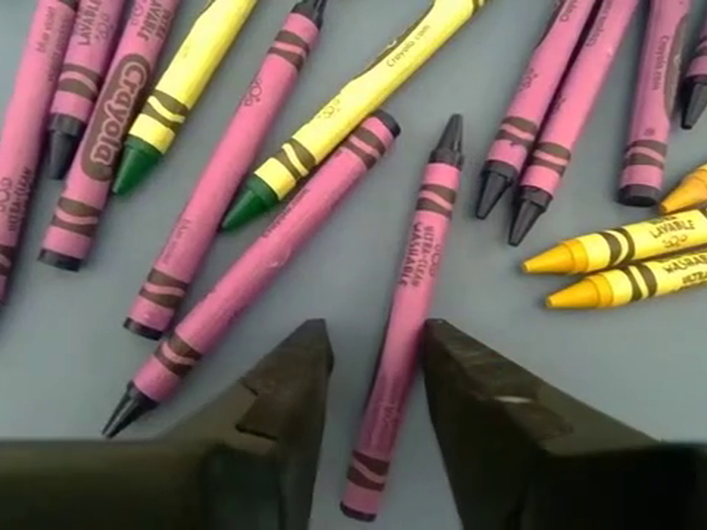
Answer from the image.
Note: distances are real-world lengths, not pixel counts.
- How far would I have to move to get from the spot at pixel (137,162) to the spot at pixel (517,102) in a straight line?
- 8.8 centimetres
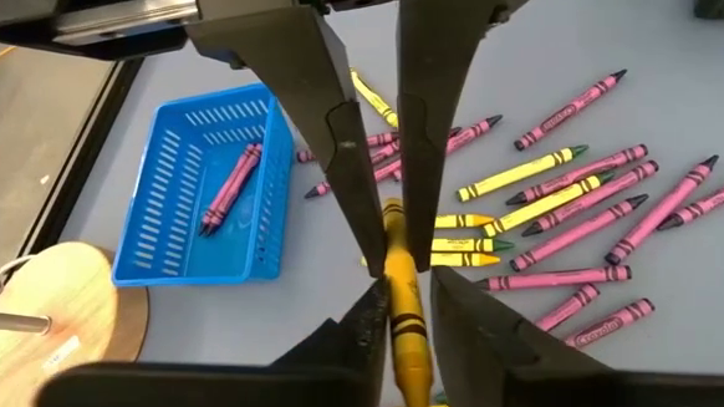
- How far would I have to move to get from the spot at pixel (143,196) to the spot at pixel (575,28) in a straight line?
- 35.6 centimetres
